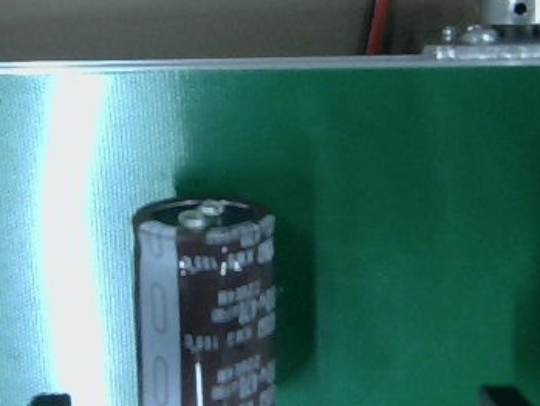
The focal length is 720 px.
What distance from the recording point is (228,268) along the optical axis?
14.5 cm

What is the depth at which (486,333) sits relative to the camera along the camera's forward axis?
165 millimetres

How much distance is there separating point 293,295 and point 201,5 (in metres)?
0.102

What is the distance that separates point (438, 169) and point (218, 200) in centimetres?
4.9

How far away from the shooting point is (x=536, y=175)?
154 mm

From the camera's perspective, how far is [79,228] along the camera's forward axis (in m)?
0.171

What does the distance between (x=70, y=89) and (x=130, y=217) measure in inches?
1.31

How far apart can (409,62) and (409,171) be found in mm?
23

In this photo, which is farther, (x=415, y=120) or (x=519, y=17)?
(x=519, y=17)

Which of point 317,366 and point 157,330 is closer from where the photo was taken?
point 157,330

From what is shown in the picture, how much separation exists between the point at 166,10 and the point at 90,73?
0.069m

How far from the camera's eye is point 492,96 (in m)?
0.151

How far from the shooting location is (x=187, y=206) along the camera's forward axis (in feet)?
0.518

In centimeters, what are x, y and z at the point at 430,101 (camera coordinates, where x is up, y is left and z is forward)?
(2.2, -3.4, 15.3)

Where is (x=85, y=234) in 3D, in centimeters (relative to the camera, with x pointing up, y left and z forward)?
(-0.8, 4.4, 17.1)

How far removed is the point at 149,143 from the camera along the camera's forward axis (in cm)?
16.4

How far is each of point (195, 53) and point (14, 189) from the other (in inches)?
3.14

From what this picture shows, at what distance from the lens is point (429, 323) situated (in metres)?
0.166

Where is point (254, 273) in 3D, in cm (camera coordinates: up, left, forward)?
(-1.4, 0.3, 14.9)

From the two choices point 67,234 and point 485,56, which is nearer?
point 485,56

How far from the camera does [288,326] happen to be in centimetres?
17.1
